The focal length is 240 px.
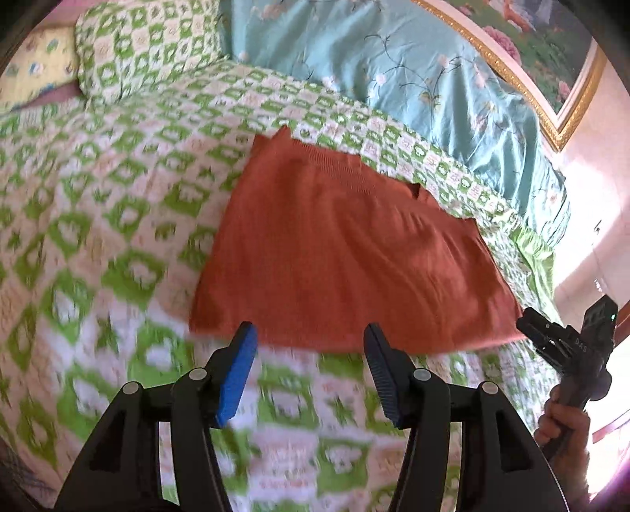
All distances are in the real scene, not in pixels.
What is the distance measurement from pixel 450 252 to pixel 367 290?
9.36 inches

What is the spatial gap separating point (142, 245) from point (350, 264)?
0.581 feet

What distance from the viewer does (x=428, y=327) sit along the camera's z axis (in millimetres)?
218

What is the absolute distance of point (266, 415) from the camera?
0.127m

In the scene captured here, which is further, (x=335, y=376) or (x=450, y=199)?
(x=450, y=199)

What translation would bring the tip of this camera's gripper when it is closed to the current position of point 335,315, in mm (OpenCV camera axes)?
(19, 3, 46)

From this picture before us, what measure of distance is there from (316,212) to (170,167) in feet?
0.543

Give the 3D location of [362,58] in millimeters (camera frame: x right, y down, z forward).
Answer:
(120, -469, 398)

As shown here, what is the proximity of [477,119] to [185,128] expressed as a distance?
2.160 feet

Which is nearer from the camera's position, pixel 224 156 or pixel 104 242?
pixel 104 242

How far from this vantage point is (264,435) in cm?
11.7

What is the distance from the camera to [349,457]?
5.05 inches

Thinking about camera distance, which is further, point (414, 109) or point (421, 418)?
point (414, 109)

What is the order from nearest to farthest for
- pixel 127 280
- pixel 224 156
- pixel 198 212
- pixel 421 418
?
1. pixel 421 418
2. pixel 127 280
3. pixel 198 212
4. pixel 224 156

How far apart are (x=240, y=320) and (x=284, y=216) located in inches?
4.01

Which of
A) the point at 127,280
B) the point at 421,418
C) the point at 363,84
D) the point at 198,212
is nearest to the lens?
the point at 421,418

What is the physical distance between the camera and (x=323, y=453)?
124mm

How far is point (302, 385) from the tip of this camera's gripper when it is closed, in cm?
5.1

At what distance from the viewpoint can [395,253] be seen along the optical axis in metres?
0.262

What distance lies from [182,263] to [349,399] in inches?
6.26

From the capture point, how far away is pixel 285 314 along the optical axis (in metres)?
0.162

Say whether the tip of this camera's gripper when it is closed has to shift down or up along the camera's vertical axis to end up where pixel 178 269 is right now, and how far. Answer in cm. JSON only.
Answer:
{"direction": "up", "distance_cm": 3.1}

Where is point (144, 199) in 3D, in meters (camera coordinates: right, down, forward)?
(-0.150, -0.059, 0.178)

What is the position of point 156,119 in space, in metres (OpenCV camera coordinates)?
(-0.218, -0.207, 0.249)

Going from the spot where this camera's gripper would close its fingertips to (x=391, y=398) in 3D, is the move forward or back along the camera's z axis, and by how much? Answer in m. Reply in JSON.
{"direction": "back", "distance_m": 0.058}

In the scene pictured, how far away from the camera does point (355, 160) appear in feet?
1.219

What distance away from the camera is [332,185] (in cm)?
28.6
